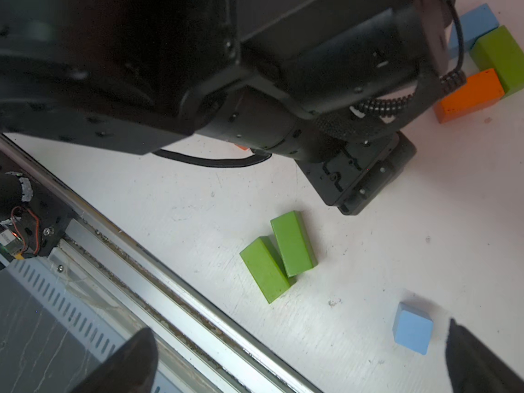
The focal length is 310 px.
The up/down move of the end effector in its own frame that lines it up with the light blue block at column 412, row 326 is 6.8 inches down.
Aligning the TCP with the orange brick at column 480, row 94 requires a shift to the right.
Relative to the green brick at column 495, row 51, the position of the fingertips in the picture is lower.
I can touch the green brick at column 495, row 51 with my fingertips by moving 7.7 inches right, 1.7 inches up and 11.0 inches forward.
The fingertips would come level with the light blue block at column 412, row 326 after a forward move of 5.6 inches.
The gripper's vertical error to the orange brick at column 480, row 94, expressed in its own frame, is 0.3 inches up.
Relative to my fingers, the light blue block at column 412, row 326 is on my right.
